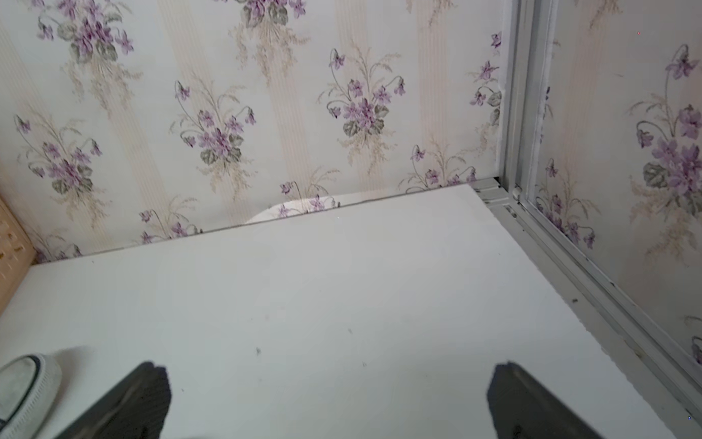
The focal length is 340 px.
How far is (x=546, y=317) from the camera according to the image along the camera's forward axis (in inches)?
13.51

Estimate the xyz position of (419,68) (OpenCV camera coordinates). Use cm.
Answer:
(9.2, -19.4, 46.1)

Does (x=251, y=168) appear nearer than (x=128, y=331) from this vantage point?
No

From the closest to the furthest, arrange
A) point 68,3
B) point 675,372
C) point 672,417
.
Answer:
point 672,417 → point 675,372 → point 68,3

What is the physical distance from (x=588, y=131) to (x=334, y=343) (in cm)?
35.8

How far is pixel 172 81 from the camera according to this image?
16.89 inches

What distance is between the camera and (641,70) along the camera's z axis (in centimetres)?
33.0

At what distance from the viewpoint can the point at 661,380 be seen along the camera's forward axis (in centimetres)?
31.5

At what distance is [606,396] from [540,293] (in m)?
0.096

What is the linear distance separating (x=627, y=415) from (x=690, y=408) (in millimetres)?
66

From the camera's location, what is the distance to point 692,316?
1.129ft

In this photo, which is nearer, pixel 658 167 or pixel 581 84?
pixel 658 167

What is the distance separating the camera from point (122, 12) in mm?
378

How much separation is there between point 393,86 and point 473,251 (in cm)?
22.8

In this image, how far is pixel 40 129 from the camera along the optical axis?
44.0cm

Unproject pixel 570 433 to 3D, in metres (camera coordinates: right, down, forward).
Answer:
(0.041, 0.037, 0.073)

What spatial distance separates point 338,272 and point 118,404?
342mm

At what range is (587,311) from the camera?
36.4 centimetres

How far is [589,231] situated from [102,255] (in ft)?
2.218

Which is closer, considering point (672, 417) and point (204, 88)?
point (672, 417)

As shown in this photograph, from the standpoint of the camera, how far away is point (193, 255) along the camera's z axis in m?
0.474

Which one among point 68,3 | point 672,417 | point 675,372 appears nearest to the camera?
point 672,417

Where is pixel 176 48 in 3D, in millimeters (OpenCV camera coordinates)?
(-228, -208, 409)
